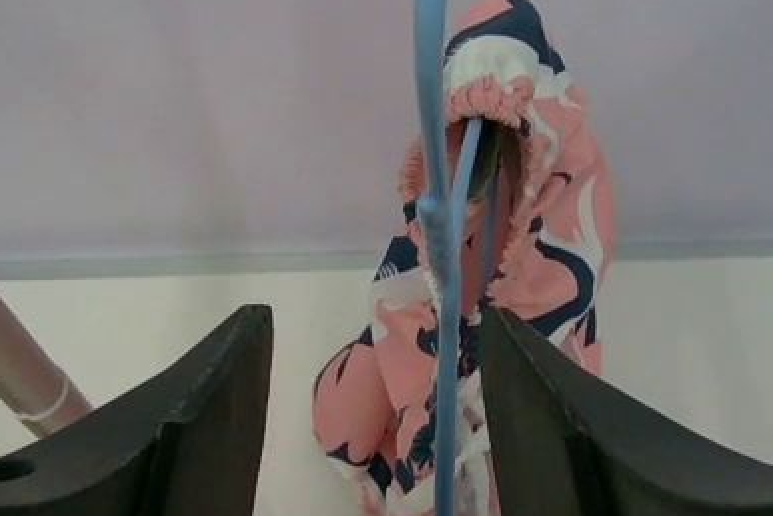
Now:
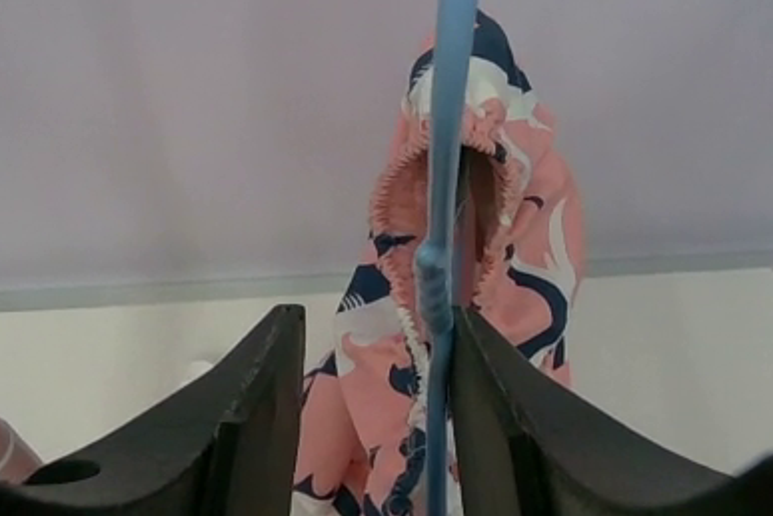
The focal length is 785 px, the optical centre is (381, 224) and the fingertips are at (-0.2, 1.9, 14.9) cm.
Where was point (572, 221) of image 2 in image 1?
[602, 198]
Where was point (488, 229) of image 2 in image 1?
[516, 201]
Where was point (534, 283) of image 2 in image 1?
[562, 256]
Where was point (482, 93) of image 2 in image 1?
[511, 70]
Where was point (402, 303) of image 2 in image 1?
[427, 267]
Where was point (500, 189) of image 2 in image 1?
[525, 161]
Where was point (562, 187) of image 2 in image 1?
[592, 164]
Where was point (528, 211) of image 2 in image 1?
[556, 185]
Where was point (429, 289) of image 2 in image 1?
[434, 238]
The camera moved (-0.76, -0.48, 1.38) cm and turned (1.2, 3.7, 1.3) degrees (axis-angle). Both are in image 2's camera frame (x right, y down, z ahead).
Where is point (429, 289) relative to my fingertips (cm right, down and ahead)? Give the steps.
In image 1: (434, 238)
Lens distortion: small
Without the rotation = (434, 238) rotated by (-1.2, -3.7, -1.3) degrees = (384, 254)
Shift in x = 384 - 429 = -45 px
Pixels from centre = 384 - 381 = 3 px
Depth = (focal length · move right - pixels from centre · move ahead) / shift = (785 · (-0.76) - 3 · 1.38) / (-45) = (-596.6 - 4.14) / (-45) = -600.74 / (-45) = 13.3 cm
Right of the camera = (x - centre x) · depth / focal length = (429 - 381) · 13.3 / 785 = 0.8 cm
Down from the camera = (y - centre y) · depth / focal length = (289 - 224) · 13.3 / 785 = 1.1 cm
From the fingertips = (right, down, depth) - fingertips = (0.8, 1.1, 13.3) - (-0.2, 1.9, 14.9) = (1.0, -0.8, -1.6) cm
Would closing now pinch that exact spot? maybe
